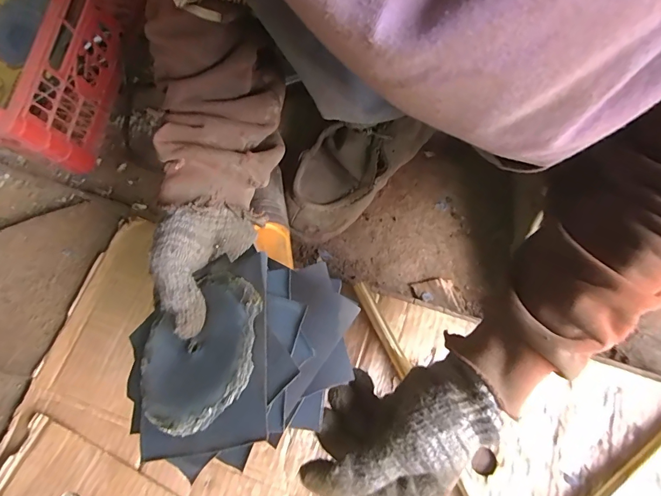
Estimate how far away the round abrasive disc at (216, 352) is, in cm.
30.4
